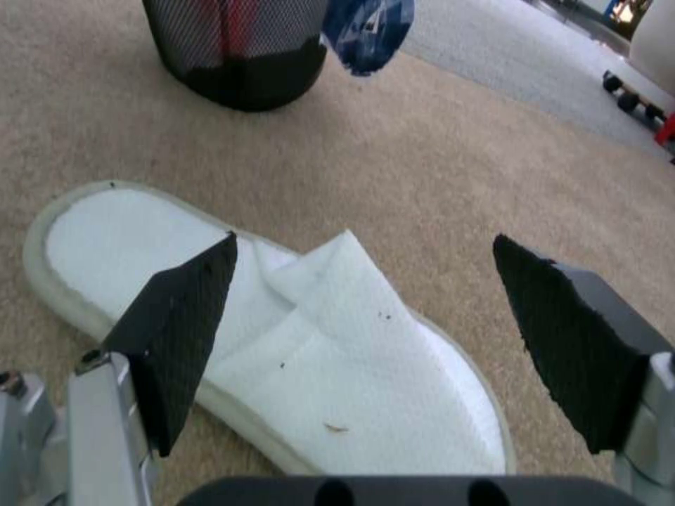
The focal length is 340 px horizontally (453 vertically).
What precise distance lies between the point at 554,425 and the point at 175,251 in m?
0.276

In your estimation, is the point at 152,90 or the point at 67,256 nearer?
the point at 67,256

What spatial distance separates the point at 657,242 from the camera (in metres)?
0.552

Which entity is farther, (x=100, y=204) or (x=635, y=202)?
(x=635, y=202)

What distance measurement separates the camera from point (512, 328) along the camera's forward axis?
292 millimetres

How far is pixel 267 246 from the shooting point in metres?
0.228

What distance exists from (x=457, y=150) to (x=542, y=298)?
403mm

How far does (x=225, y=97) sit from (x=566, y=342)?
1.043ft

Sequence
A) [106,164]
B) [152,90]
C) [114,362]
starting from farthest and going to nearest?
1. [152,90]
2. [106,164]
3. [114,362]

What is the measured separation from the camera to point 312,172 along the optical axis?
31.9 centimetres

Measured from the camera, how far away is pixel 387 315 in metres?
0.187

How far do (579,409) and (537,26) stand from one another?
233.2 centimetres

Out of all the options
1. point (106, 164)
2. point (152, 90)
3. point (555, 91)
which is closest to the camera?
point (106, 164)

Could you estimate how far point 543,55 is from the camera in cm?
138.3

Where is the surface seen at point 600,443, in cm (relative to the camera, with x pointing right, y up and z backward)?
(6.2, -3.5, -8.0)

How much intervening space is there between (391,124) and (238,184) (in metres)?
0.236

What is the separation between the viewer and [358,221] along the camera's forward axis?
0.990 ft

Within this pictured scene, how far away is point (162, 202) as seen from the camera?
21.3 centimetres

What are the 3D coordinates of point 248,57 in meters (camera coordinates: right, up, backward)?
(-0.086, 0.139, -0.331)

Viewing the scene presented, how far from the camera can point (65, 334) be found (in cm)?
17.1

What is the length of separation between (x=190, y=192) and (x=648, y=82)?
164.6cm

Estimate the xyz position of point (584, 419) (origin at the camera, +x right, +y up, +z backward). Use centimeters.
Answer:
(6.2, -3.2, -8.5)
